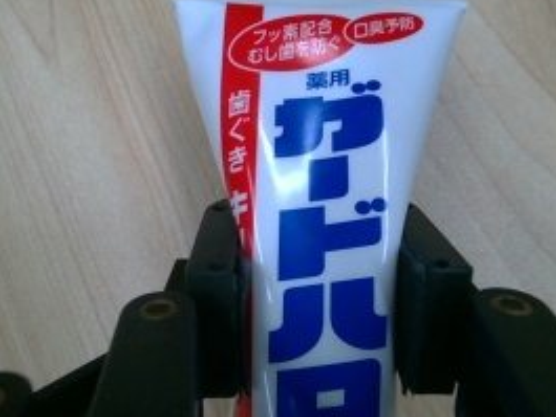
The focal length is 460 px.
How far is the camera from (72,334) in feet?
0.395

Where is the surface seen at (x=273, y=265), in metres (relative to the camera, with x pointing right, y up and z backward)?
(-0.001, -0.009, -0.077)

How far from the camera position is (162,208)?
0.406 feet

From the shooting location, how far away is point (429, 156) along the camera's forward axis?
126mm

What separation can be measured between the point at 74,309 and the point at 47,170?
3.9 cm

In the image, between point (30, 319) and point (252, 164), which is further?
point (30, 319)

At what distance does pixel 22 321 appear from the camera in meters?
0.121

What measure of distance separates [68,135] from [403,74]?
0.094 m

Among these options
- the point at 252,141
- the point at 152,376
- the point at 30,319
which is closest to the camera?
the point at 152,376

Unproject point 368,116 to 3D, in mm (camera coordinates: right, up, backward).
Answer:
(15, 15, -74)

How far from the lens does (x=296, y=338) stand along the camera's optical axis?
0.077m

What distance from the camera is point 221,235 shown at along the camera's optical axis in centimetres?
8.2

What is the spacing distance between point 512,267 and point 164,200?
0.315ft

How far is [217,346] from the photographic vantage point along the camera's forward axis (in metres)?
0.073

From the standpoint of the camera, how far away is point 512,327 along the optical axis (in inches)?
2.50

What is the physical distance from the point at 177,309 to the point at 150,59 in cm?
8.5

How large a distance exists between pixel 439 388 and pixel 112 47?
118mm

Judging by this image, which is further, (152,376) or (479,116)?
(479,116)

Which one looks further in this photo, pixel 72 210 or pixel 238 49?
pixel 72 210

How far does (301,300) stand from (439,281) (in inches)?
0.88

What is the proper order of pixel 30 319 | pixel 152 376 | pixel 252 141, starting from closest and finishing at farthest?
pixel 152 376 → pixel 252 141 → pixel 30 319

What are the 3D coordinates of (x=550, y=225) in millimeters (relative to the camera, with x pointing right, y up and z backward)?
(74, -5, -125)

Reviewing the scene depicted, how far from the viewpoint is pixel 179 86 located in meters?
0.127
